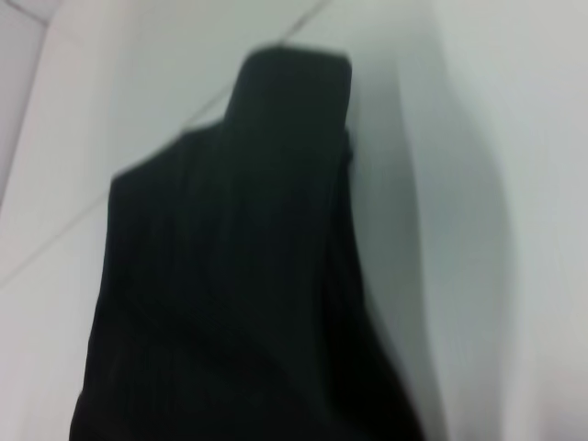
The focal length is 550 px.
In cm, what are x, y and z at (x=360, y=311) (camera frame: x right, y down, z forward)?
(2.9, 4.3, 26.4)

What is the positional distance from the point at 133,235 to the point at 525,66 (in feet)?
0.910

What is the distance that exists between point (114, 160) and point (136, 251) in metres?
0.253

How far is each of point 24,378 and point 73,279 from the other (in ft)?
0.412

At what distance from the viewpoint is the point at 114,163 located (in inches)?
23.93

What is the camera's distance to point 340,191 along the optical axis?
29.9 centimetres

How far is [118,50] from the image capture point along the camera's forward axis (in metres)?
0.733

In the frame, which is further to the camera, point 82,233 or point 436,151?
point 82,233

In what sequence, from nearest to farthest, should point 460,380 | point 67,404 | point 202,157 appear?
point 460,380 < point 202,157 < point 67,404

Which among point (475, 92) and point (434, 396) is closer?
point (434, 396)

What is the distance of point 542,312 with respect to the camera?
205mm

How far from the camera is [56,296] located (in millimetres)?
610

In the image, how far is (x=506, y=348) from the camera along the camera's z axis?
21.1cm

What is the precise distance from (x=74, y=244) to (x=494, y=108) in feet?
1.652

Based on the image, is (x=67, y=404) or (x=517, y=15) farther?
(x=67, y=404)

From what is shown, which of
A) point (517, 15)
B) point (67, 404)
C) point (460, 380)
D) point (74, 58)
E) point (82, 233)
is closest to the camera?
point (460, 380)

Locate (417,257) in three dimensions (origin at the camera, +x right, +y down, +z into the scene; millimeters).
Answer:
(54, 16, 256)

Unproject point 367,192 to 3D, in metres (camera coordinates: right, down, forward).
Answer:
(0.036, -0.016, 0.294)

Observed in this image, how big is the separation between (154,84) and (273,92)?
1.047ft

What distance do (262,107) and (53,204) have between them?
1.683 feet

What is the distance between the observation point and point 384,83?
0.313 m

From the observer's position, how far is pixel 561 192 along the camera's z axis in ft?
0.703

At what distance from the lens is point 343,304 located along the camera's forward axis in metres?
0.263
